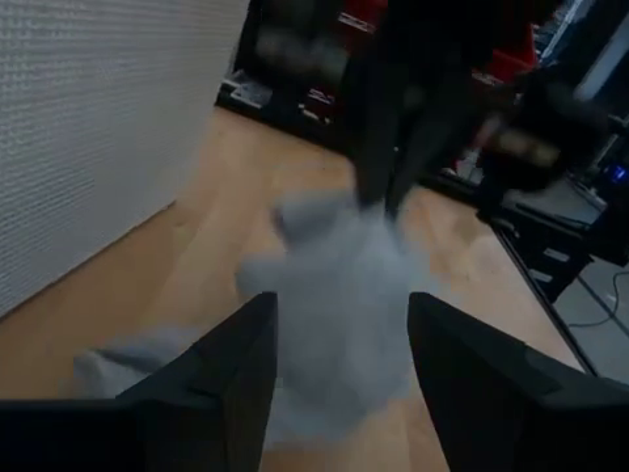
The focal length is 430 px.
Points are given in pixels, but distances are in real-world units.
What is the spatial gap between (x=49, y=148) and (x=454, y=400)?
193 millimetres

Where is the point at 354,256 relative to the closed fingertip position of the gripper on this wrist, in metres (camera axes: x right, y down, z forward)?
(0.008, -0.012, 0.064)

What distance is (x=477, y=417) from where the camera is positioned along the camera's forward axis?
2.89 inches

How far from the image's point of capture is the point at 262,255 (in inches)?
13.82

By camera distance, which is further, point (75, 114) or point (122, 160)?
point (122, 160)

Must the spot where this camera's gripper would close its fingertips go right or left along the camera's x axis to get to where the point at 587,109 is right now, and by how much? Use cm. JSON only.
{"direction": "right", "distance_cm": 12.6}

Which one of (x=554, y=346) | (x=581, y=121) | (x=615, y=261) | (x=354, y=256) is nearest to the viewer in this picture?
(x=354, y=256)

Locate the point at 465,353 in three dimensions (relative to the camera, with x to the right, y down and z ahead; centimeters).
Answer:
(2.7, 2.1, 7.6)

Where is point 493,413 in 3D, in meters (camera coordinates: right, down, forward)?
(0.029, 0.029, 0.068)

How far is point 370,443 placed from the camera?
0.238m

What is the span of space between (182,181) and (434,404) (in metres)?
0.319

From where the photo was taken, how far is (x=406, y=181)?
0.197 m

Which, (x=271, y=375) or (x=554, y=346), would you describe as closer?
(x=271, y=375)

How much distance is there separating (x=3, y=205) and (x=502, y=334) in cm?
19.7

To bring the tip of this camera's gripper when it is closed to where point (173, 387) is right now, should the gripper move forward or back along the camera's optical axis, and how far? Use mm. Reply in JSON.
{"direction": "back", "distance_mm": 49}

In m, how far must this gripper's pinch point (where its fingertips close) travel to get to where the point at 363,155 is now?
0.109

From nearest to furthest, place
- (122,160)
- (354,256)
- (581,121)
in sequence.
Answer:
1. (354,256)
2. (581,121)
3. (122,160)

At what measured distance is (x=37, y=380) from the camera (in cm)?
19.6

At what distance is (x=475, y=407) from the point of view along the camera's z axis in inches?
2.90

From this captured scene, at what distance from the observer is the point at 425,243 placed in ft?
1.655

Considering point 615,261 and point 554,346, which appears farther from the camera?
point 615,261

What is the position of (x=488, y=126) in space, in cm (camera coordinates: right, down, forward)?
(8.7, -5.5, 21.4)

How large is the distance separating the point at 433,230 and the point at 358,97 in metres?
0.365

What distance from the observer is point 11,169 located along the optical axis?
0.171 meters

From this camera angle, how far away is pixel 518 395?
62 millimetres

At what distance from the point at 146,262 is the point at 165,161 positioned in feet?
0.252
